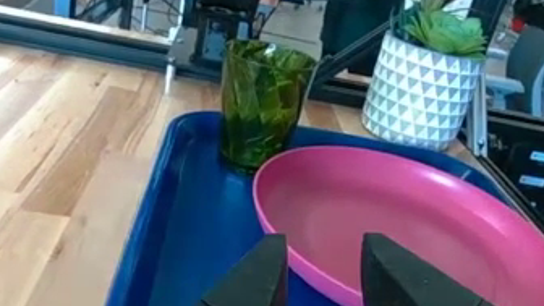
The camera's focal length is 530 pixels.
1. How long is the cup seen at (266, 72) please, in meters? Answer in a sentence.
Lengthwise, the cup seen at (266, 72) comes in at around 0.133 m.
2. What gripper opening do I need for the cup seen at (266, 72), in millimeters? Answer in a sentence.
To grasp the cup seen at (266, 72), the gripper must open about 75 mm.
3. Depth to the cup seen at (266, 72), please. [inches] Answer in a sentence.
The estimated depth of the cup seen at (266, 72) from the camera is 18.7 in.
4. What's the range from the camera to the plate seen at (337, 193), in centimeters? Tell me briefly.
The plate seen at (337, 193) sits 49.2 cm from the camera.
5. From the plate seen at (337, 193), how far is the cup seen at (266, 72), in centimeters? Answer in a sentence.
The cup seen at (266, 72) lies at a distance from the plate seen at (337, 193) of about 13.0 cm.
